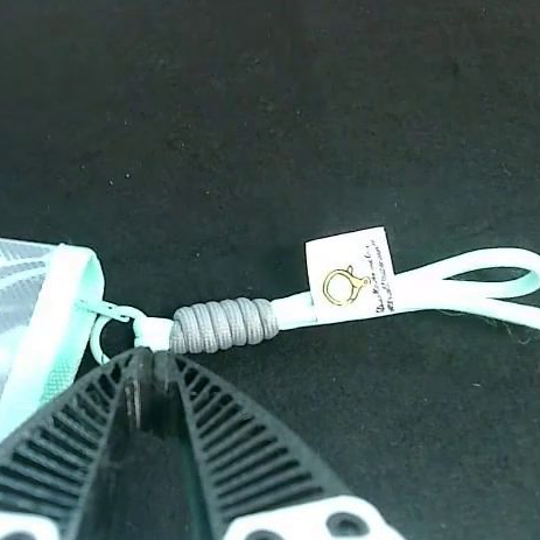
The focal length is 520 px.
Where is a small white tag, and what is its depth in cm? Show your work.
Position in the image: (350, 267)
Opposite edges: (342, 235), (359, 318)
Apparent span = sqrt((359 - 342)^2 + (318 - 235)^2) = 85 px
Actual span ≈ 2.7 cm
Distance from the camera = focal length * actual span / apparent span = 520 * 2.7 / 85 = 16.5 cm
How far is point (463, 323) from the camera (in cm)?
18.3
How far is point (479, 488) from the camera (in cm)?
15.8
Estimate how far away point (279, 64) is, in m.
0.251
